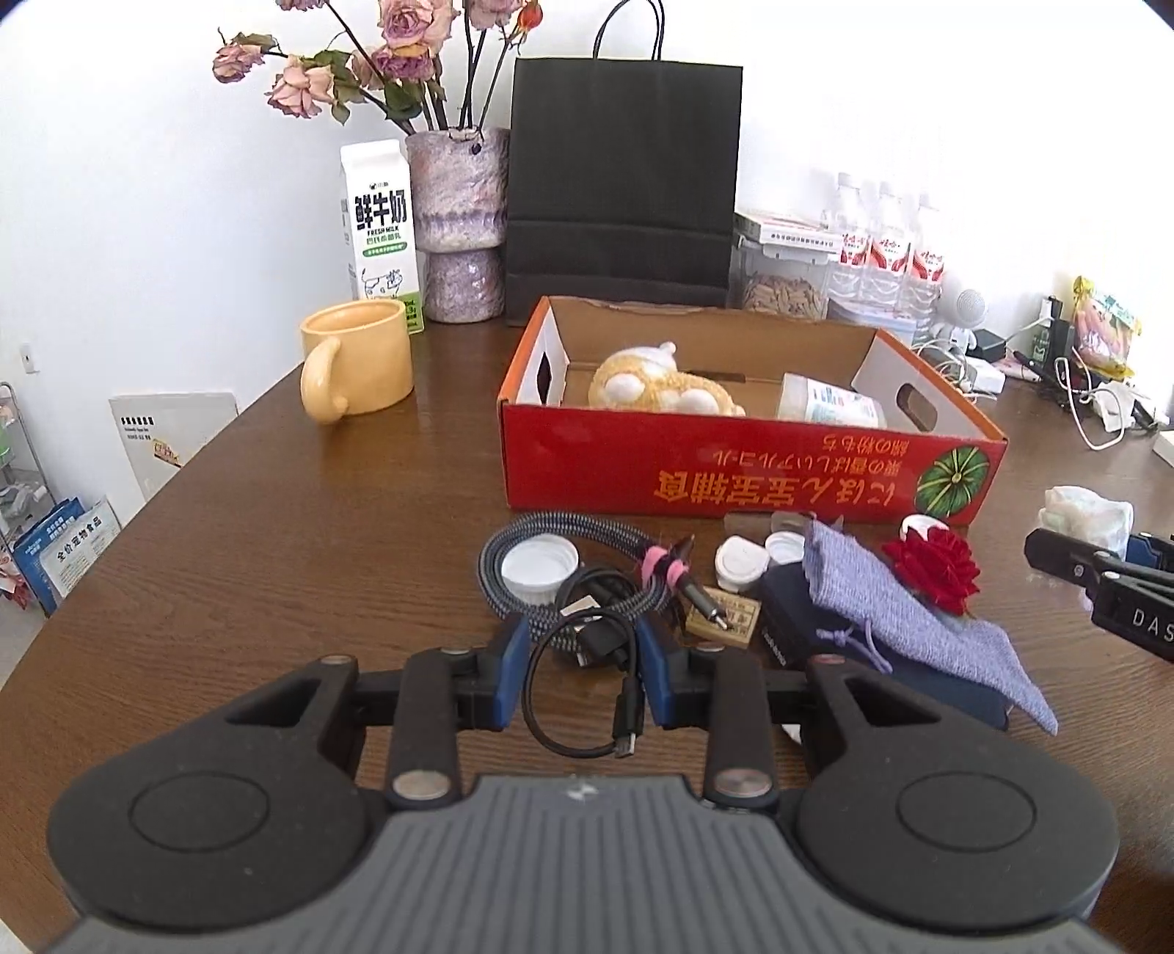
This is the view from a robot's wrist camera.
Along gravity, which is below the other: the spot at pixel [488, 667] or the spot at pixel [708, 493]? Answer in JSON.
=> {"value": "spot at pixel [708, 493]"}
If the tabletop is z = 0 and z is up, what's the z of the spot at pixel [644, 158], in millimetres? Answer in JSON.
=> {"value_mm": 203}
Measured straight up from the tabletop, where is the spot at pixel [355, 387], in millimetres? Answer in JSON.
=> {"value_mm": 26}
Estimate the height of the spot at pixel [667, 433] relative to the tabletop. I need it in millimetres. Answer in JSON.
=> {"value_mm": 59}
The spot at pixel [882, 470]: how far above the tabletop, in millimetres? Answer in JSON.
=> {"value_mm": 44}
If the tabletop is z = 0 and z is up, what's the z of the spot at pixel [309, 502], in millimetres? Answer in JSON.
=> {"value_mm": 0}
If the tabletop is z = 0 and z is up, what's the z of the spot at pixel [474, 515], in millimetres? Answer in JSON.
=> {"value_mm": 0}
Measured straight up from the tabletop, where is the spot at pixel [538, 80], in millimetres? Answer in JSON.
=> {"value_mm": 295}
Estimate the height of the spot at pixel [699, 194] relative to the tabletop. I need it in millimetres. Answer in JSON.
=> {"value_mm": 167}
